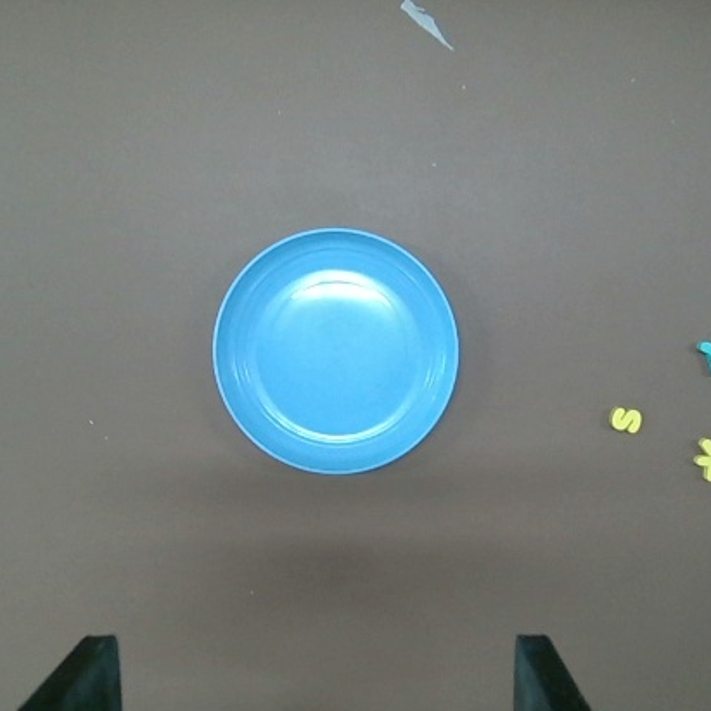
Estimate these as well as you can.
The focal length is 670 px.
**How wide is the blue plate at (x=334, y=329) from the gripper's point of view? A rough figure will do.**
20 centimetres, roughly.

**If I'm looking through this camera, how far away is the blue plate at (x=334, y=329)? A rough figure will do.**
The blue plate at (x=334, y=329) sits about 55 centimetres away.

